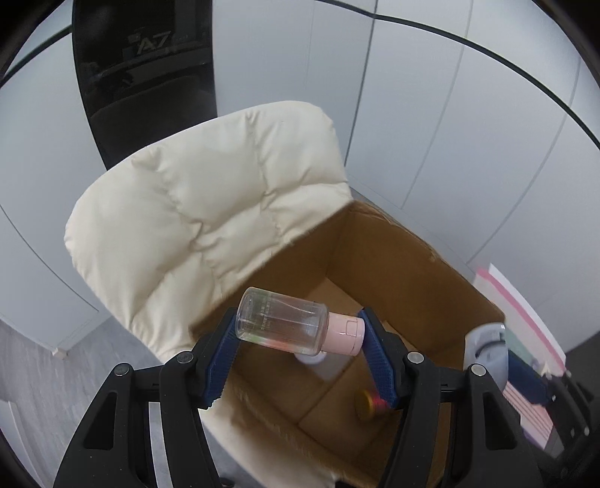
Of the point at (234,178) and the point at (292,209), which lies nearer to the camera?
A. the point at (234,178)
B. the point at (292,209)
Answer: A
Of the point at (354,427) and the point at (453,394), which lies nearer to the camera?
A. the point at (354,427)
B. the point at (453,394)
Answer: B
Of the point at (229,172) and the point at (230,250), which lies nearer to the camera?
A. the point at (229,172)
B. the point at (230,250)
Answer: A
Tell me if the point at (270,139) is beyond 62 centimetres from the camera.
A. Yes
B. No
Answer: B
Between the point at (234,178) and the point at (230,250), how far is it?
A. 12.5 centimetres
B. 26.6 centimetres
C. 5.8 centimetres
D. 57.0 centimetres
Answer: A
